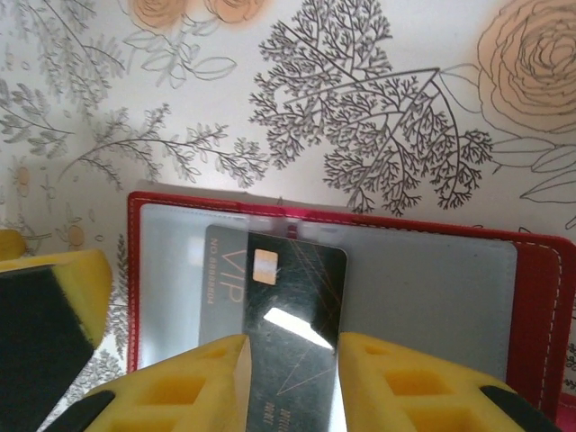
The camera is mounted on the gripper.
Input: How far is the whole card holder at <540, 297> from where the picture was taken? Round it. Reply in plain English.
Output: The camera sees the whole card holder at <540, 297> at a depth of 9 centimeters.
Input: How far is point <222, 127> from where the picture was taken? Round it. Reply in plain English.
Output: The camera sees point <222, 127> at a depth of 14 centimeters.
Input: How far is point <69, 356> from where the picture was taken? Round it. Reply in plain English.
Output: The camera sees point <69, 356> at a depth of 12 centimeters.
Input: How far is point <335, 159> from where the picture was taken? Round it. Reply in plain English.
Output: The camera sees point <335, 159> at a depth of 12 centimeters.
